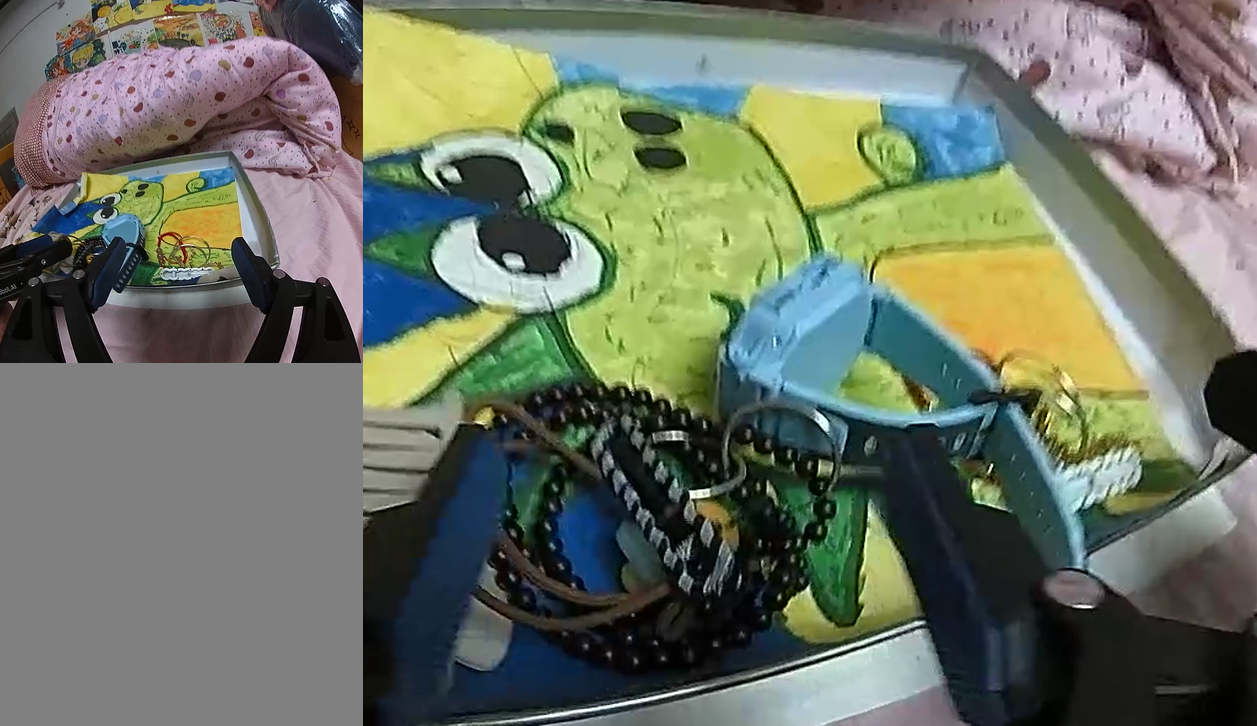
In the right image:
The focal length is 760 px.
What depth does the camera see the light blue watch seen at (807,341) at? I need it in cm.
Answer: 18.9
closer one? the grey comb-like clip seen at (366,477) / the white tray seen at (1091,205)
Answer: grey comb-like clip
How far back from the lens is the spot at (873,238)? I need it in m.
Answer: 0.286
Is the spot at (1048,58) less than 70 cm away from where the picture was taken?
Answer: yep
